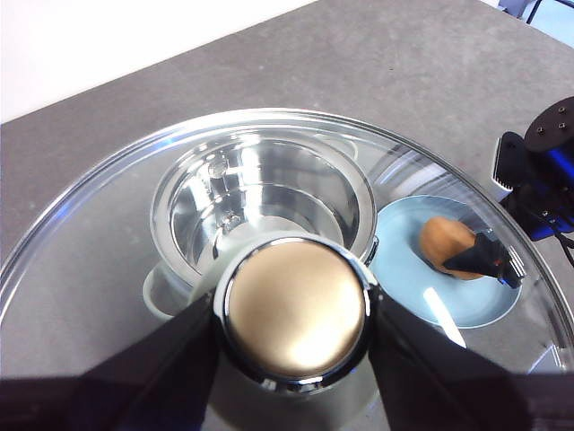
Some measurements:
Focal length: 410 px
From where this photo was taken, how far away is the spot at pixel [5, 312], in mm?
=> 160 millimeters
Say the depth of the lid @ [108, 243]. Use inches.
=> 21.9 inches
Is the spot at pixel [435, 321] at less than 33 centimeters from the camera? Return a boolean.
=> false
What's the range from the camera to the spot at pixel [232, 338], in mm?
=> 103 millimeters
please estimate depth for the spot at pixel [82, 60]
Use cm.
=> 70.9 centimeters
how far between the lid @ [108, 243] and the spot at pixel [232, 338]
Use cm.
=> 51.3 centimeters
